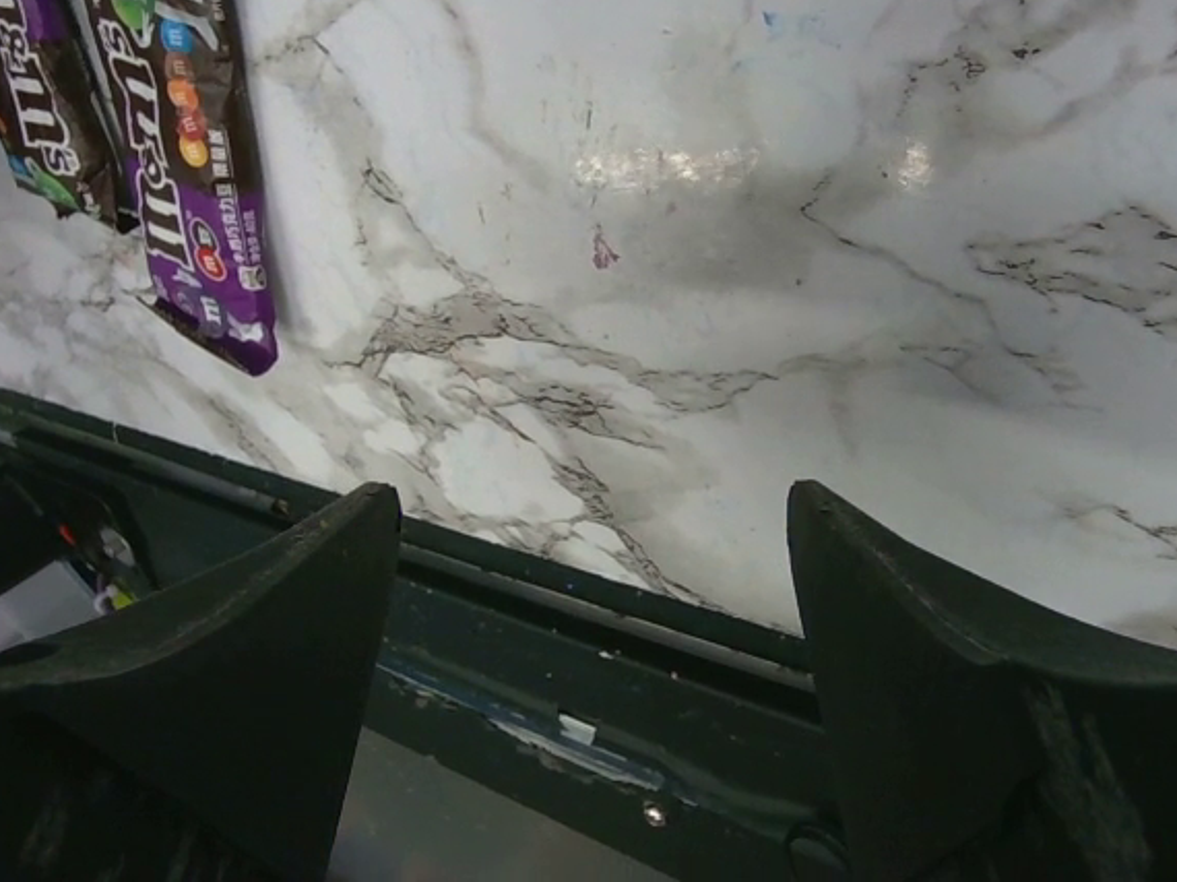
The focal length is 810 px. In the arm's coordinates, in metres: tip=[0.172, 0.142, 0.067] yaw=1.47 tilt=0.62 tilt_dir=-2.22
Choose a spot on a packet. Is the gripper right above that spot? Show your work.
Packet: pixel (166, 40)
Spot straight below the gripper: (718, 365)
Gap right in the picture ≈ -0.154 m
Gap up in the picture ≈ 0.063 m
Picture right, in the arm's axes = (cos(yaw), sin(yaw)) = (cos(1.47), sin(1.47)) = (0.101, 0.995)
Picture up, in the arm's axes = (-sin(yaw), cos(yaw)) = (-0.995, 0.101)
Move = gap right * picture right + gap up * picture up = -0.154 * (0.101, 0.995) + 0.063 * (-0.995, 0.101) = (-0.078, -0.147) m
Target = tip + move = (0.172, 0.142) + (-0.078, -0.147) = (0.094, -0.005) m
Distance to move = sqrt((-0.078)^2 + (-0.147)^2) = 0.166 m
Lined up (within 0.02 m)? 0.166 >= 0.02, so no
